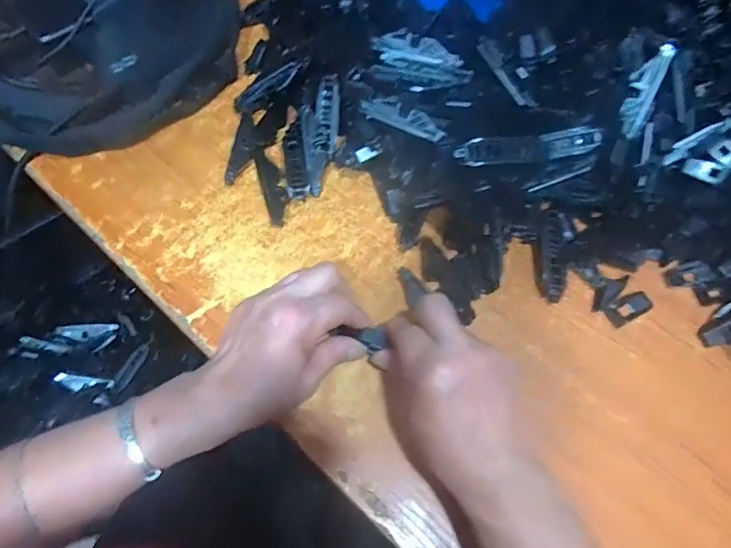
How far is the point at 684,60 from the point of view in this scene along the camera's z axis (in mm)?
407

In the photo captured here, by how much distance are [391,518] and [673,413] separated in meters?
0.235

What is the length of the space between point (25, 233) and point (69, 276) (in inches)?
4.42

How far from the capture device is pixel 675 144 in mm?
421

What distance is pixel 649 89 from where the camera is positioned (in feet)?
1.320

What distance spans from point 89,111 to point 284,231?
0.212 meters

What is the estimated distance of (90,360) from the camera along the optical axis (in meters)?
0.697

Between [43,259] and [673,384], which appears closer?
[673,384]

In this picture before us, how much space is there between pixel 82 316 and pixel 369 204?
0.567m

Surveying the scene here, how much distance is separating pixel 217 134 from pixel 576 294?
0.357m

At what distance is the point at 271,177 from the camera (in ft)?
1.416

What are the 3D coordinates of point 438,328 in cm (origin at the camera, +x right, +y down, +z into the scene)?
(4.7, 3.5, 30.9)

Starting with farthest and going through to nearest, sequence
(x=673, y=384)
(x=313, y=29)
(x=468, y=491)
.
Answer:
1. (x=313, y=29)
2. (x=673, y=384)
3. (x=468, y=491)

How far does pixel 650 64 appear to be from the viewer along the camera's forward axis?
0.400 meters

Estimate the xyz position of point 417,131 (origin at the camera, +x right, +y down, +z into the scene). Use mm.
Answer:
(42, -117, 393)

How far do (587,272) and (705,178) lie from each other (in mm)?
133

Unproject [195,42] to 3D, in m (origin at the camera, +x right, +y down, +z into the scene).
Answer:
(-0.161, -0.217, 0.442)

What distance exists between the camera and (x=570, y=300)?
40.3 cm

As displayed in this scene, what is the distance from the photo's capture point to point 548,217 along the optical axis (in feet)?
1.363

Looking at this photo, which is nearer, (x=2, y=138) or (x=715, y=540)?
(x=715, y=540)

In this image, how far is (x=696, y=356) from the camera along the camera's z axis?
0.395 m

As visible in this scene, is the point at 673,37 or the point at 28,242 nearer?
the point at 673,37

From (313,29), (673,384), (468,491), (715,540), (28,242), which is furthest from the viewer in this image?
(28,242)
